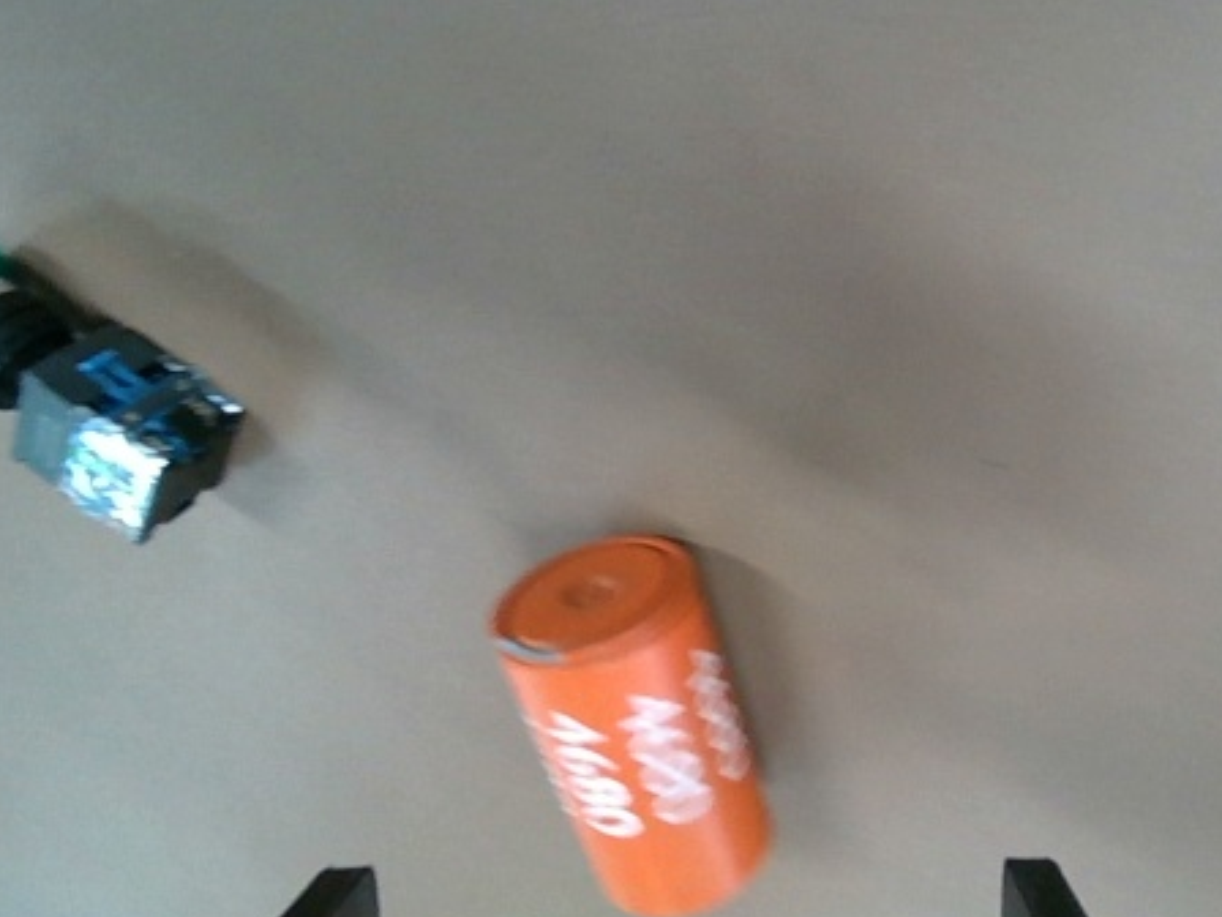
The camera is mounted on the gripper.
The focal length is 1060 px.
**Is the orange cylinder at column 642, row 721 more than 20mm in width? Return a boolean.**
True

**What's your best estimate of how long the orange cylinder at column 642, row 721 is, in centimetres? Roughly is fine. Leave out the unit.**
9

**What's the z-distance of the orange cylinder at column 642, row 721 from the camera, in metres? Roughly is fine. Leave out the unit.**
0.22

